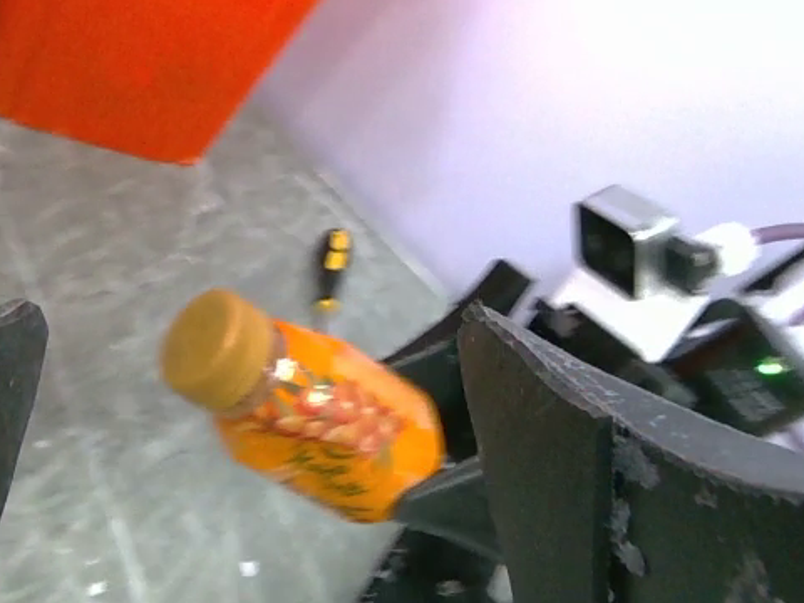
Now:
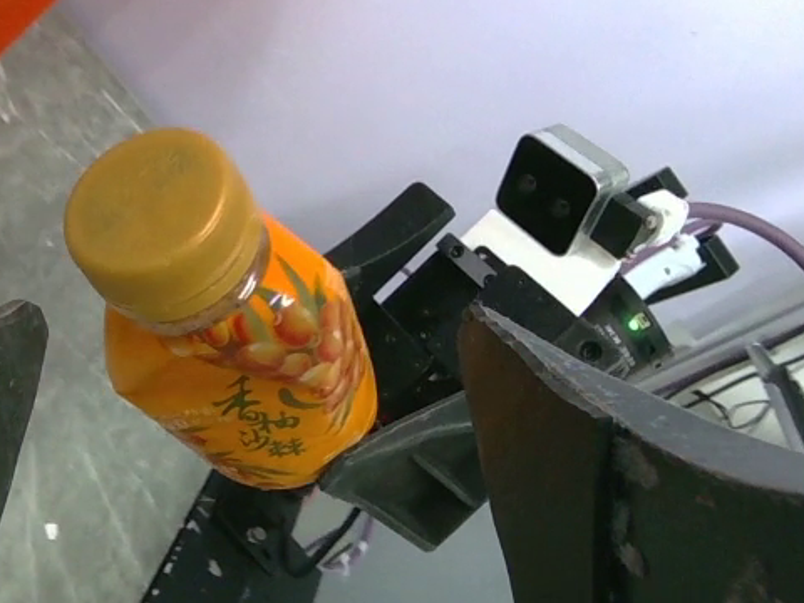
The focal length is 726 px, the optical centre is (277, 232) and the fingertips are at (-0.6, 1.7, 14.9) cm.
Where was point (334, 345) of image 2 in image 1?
[345, 413]
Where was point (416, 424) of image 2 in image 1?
[471, 465]
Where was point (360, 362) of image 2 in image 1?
[393, 422]
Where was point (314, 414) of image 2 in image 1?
[353, 462]
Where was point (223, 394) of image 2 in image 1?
[289, 454]
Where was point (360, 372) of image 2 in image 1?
[395, 429]
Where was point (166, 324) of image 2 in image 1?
[227, 411]
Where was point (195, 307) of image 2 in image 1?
[236, 398]
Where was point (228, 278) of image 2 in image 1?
[250, 376]
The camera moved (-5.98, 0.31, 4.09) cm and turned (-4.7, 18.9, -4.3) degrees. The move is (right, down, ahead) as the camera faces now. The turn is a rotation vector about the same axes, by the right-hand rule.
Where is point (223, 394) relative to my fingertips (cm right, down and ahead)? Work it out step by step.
Match in image 1: (289, 454)
Lens distortion: small
With the camera's turn undone = (289, 454) rotated by (4.7, -18.9, 4.3) degrees = (29, 391)
Parallax in x = 29 − 223 = -194 px
Pixels from centre = 29 − 277 = -248 px
Depth = (focal length × move right − pixels from centre × move ahead) ÷ parallax = (726 × (-5.98) − (-248) × 4.09) ÷ (-194) = (-4341.48 − (-1014.32)) ÷ (-194) = -3327.16 ÷ (-194) = 17.2 cm
Right of the camera = (x − centre x) × depth ÷ focal length = (223 − 277) × 17.2 ÷ 726 = -1.3 cm
Down from the camera = (y − centre y) × depth ÷ focal length = (394 − 232) × 17.2 ÷ 726 = 3.8 cm
Offset = (right, down, depth) − fingertips = (-1.3, 3.8, 17.2) − (-0.6, 1.7, 14.9) = (-0.7, 2.1, 2.3) cm
Is that point where the fingertips would close? no
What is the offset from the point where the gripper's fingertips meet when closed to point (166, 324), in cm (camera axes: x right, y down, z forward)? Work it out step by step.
Match in image 1: (227, 411)
Lens distortion: small
With the camera's turn undone = (227, 411) rotated by (4.7, -18.9, 4.3) degrees = (-38, 347)
Parallax in x = -38 − 166 = -204 px
Pixels from centre = -38 − 277 = -315 px
Depth = (focal length × move right − pixels from centre × move ahead) ÷ parallax = (726 × (-5.98) − (-315) × 4.09) ÷ (-204) = (-4341.48 − (-1288.35)) ÷ (-204) = -3053.13 ÷ (-204) = 15.0 cm
Right of the camera = (x − centre x) × depth ÷ focal length = (166 − 277) × 15.0 ÷ 726 = -2.3 cm
Down from the camera = (y − centre y) × depth ÷ focal length = (324 − 232) × 15.0 ÷ 726 = 1.9 cm
Offset = (right, down, depth) − fingertips = (-2.3, 1.9, 15.0) − (-0.6, 1.7, 14.9) = (-1.7, 0.2, 0.1) cm
Is that point where the fingertips would close? yes
